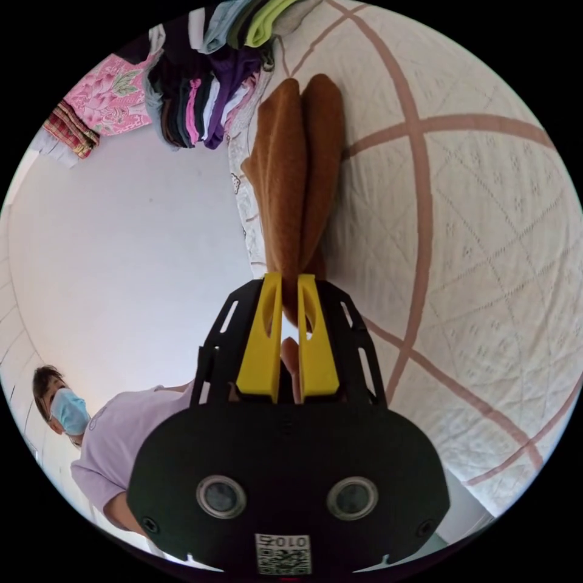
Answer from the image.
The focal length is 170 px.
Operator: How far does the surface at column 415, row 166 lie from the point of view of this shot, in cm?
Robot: 9.6
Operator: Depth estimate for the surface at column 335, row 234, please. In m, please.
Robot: 0.247
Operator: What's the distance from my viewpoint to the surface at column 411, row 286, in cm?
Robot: 15.2
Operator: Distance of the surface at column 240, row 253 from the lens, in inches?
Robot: 37.6
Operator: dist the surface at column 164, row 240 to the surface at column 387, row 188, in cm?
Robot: 103.7
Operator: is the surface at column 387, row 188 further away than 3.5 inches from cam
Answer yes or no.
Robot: yes
